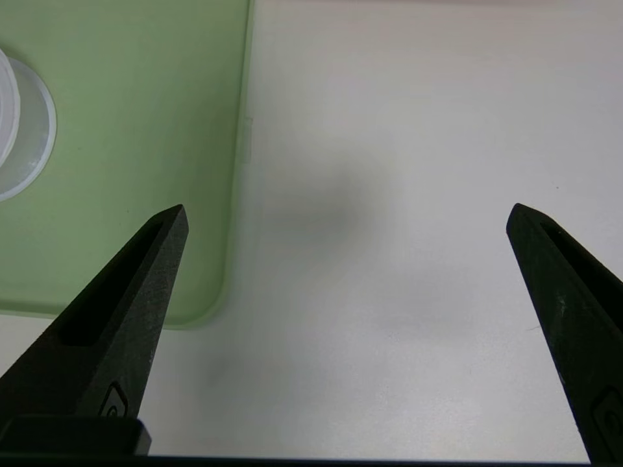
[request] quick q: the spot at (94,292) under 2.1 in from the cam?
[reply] No.
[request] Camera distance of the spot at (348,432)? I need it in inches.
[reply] 10.1 in.
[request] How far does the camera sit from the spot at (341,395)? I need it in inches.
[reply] 10.2 in.
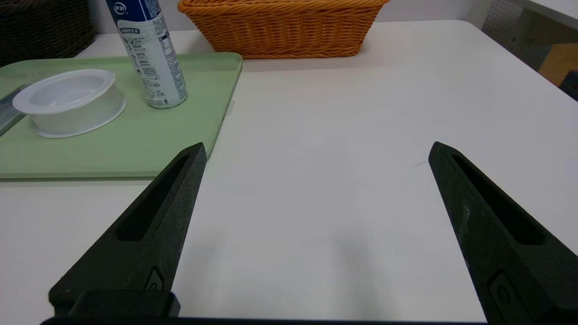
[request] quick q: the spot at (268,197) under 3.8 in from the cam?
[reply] No.
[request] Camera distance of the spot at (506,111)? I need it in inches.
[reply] 12.5 in.
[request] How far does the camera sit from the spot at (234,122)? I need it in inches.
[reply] 12.9 in.
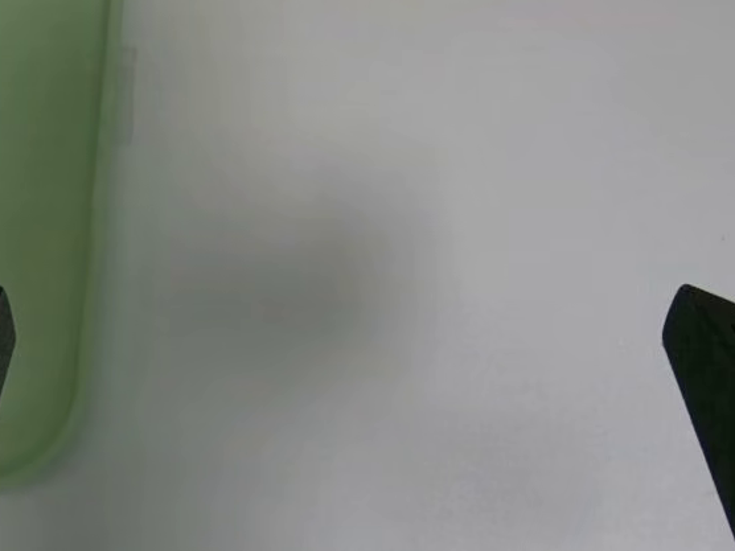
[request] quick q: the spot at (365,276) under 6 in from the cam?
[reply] No.
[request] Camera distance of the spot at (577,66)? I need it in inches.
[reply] 11.1 in.
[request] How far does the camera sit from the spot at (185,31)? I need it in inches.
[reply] 10.8 in.
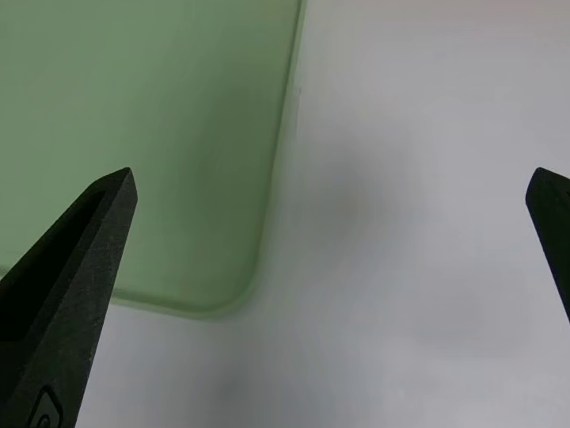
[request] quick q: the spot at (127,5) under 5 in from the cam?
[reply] No.
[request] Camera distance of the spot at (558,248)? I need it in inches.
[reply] 4.1 in.
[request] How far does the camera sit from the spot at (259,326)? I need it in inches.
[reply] 11.2 in.
